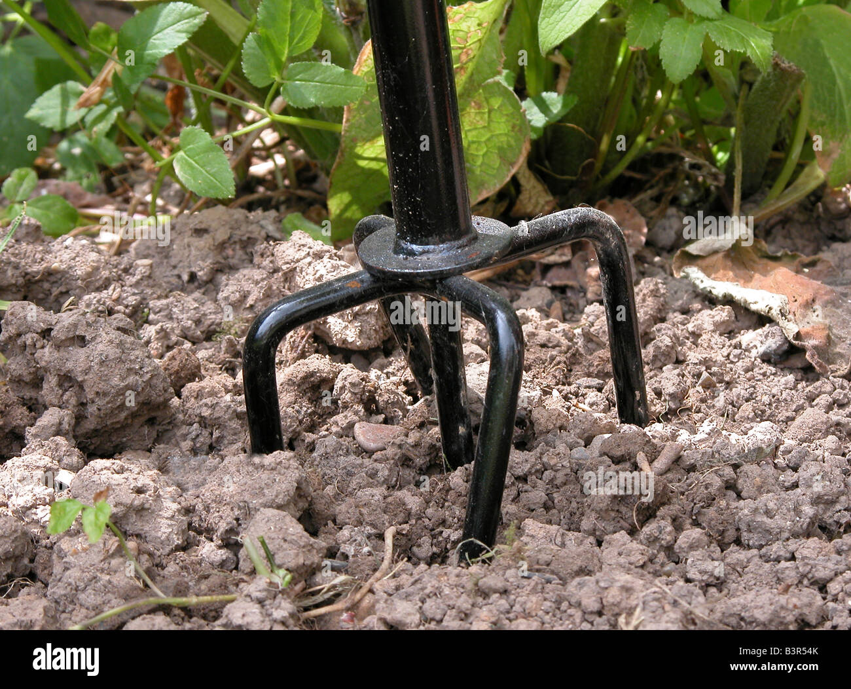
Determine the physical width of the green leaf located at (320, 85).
roughly 1.7 cm
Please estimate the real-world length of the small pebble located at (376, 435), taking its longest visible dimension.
roughly 1.9 cm
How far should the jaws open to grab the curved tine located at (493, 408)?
roughly 1.0 cm
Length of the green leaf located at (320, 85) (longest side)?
roughly 3.2 cm
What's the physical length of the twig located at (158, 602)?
roughly 5.1 cm
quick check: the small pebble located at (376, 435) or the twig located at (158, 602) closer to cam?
the twig
